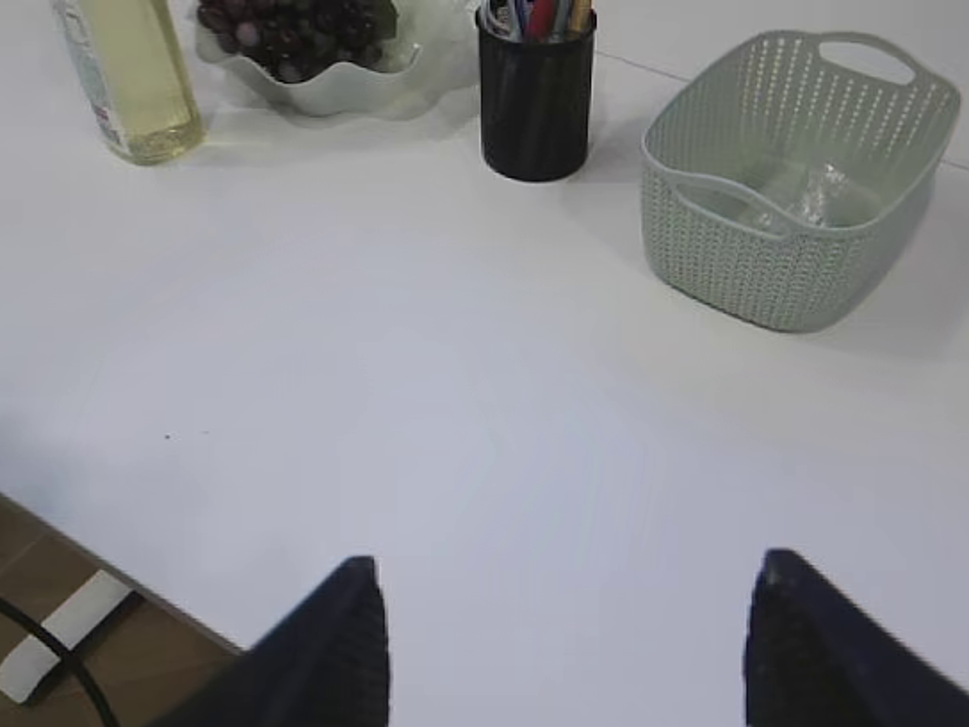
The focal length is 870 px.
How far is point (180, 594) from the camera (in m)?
0.410
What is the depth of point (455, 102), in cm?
70.7
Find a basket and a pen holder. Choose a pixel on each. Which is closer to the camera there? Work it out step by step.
Basket: at (791, 161), depth ≈ 65.2 cm
Pen holder: at (535, 81), depth ≈ 58.2 cm
Compare the depths: 58.2 < 65.2
Answer: pen holder
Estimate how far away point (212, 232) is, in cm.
58.9
